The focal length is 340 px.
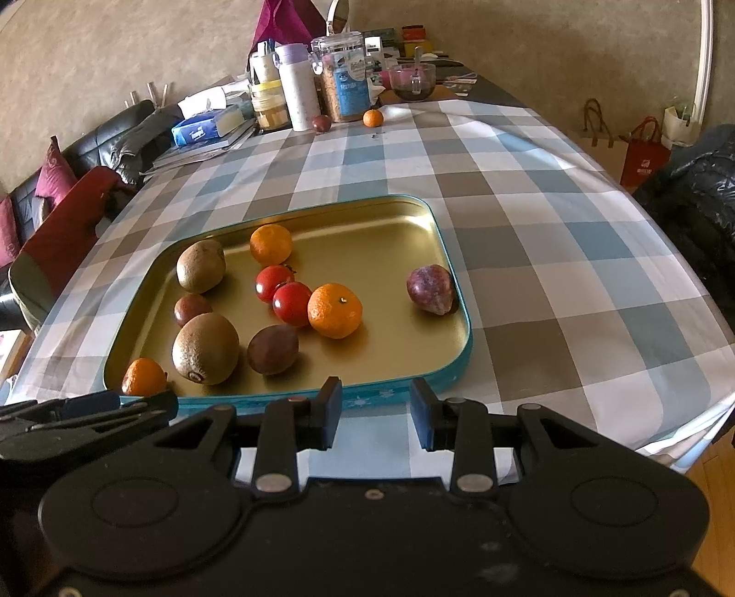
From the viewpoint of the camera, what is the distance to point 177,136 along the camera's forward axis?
0.677m

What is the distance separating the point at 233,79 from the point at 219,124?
1.105 meters

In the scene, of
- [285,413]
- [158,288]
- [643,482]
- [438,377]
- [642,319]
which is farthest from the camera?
[158,288]

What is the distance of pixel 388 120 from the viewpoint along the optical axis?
604 mm

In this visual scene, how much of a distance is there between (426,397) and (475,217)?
0.942ft

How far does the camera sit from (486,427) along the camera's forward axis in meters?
0.076

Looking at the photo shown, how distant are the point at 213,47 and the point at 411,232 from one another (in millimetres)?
1829

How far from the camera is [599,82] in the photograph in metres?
1.342

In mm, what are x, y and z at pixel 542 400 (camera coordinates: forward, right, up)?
(205, 112, -67)

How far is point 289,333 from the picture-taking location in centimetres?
24.2

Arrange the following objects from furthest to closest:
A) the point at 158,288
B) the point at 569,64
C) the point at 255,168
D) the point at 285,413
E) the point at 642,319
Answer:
1. the point at 569,64
2. the point at 255,168
3. the point at 158,288
4. the point at 642,319
5. the point at 285,413

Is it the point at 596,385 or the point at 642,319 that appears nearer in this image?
the point at 596,385

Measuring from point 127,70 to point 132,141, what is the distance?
1.290 metres

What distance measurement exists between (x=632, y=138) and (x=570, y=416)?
2194 millimetres

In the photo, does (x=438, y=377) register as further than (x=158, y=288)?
No

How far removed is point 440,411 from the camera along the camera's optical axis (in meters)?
0.096

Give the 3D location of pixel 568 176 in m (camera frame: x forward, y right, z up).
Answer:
(0.398, 0.267, 0.173)

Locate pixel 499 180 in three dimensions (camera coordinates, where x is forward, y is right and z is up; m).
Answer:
(0.402, 0.158, 0.156)

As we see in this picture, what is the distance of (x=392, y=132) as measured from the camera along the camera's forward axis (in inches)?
21.92

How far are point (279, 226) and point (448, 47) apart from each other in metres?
1.634

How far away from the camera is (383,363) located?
0.245m

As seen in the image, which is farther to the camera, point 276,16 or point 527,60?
point 527,60

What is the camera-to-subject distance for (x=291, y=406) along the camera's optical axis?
0.088 m
